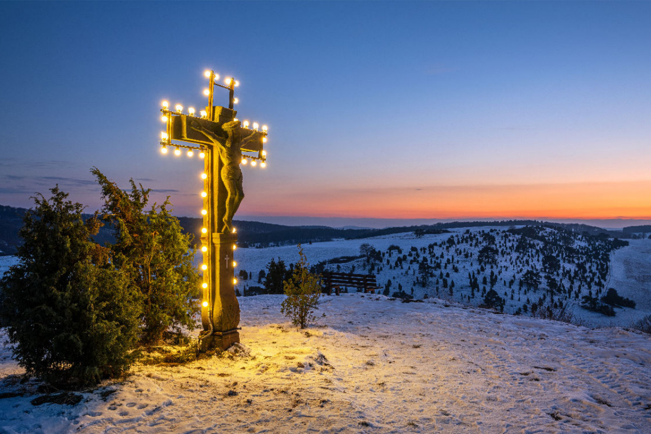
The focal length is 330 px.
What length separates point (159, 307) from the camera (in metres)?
7.15

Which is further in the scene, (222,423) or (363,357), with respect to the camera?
(363,357)

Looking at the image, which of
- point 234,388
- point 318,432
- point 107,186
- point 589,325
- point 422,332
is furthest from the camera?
point 589,325

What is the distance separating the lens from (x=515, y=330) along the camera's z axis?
32.9 feet

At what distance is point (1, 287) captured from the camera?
14.7 ft

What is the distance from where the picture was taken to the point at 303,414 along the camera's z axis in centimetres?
447

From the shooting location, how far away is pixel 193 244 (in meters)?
8.34

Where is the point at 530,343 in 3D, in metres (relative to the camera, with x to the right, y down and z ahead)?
(5.45, 3.35, 8.71)

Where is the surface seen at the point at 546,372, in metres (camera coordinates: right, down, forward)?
(4.44, 3.13, 6.61)

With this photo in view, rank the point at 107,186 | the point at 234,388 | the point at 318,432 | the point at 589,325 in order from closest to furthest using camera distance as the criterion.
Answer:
the point at 318,432, the point at 234,388, the point at 107,186, the point at 589,325

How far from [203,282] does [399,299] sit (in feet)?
35.2

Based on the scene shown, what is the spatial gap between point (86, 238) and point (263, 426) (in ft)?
12.7

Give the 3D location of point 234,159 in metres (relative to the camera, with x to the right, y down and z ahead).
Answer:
(-2.11, -1.34, 7.61)

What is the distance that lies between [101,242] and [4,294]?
1.67 metres

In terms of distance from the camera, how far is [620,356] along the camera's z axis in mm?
7477

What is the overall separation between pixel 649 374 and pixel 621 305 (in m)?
28.3

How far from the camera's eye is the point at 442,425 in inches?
176

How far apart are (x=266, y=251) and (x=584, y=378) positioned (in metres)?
53.3

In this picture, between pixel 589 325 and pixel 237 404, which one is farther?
pixel 589 325

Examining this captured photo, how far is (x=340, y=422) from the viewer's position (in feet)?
14.0

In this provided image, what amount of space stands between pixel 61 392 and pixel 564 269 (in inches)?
1725

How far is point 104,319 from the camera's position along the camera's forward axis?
4.98 metres

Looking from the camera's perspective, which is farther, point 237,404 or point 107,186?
point 107,186
